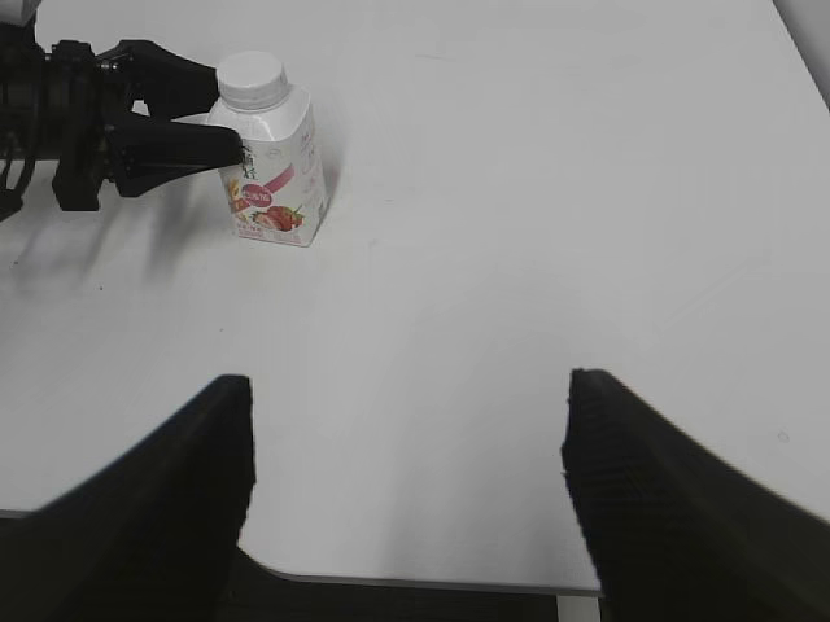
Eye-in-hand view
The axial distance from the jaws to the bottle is 28 cm.
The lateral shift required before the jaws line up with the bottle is 8 cm to the left.
